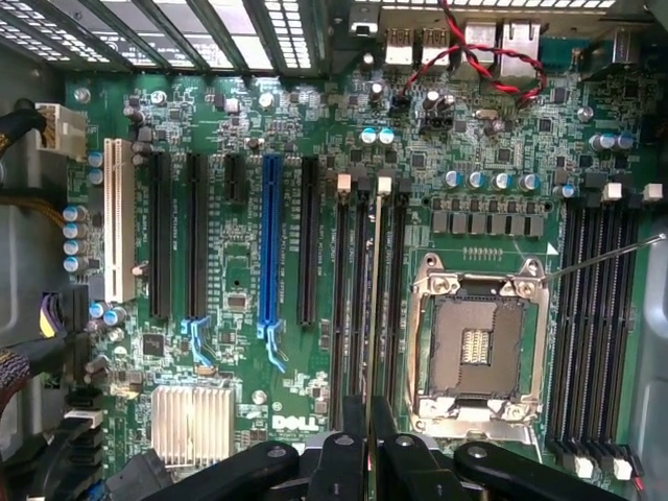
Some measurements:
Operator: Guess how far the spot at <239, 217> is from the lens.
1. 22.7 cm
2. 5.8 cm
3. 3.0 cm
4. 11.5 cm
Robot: 1. 22.7 cm
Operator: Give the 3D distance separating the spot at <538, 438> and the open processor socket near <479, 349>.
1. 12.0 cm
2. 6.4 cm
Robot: 2. 6.4 cm
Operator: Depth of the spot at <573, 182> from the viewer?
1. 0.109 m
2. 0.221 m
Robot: 2. 0.221 m
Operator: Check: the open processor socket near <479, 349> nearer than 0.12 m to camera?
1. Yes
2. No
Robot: 2. No
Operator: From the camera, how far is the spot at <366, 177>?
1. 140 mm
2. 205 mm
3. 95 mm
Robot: 2. 205 mm
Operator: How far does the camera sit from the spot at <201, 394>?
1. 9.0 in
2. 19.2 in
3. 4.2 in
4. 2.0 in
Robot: 1. 9.0 in
